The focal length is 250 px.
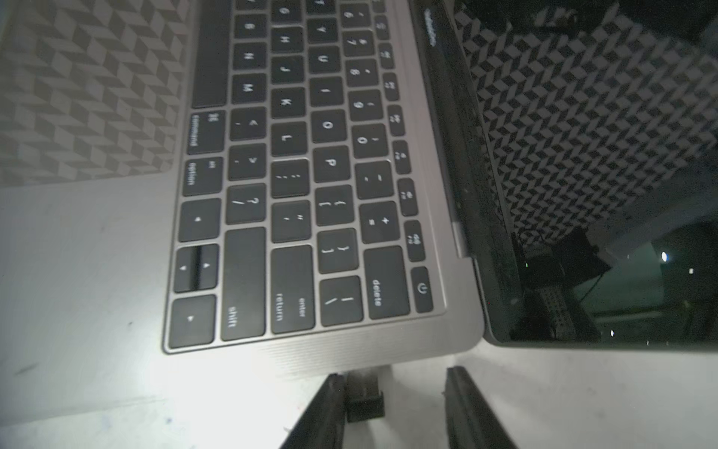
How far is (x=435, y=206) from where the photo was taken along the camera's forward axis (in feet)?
0.350

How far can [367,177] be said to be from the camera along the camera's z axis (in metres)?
0.107

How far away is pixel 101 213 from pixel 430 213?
136 mm

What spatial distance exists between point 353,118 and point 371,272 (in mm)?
64

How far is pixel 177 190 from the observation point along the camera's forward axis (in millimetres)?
102

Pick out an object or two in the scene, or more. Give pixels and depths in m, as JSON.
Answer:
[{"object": "wireless mouse receiver", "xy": [364, 405], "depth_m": 0.095}, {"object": "laptop", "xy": [97, 233], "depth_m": 0.101}]

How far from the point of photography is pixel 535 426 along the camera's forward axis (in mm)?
95

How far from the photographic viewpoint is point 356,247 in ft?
0.330

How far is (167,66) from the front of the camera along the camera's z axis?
115mm

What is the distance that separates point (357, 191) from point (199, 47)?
9.7 centimetres

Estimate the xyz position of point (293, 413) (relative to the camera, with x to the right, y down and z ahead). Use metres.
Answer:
(-0.029, 0.064, 0.095)

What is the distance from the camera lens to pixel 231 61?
0.372ft

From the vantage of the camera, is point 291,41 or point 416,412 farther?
point 291,41

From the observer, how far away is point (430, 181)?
0.357ft

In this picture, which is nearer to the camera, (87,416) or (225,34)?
(87,416)

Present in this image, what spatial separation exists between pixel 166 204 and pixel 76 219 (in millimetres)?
36

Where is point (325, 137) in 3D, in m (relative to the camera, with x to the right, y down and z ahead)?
(-0.019, -0.038, 0.109)
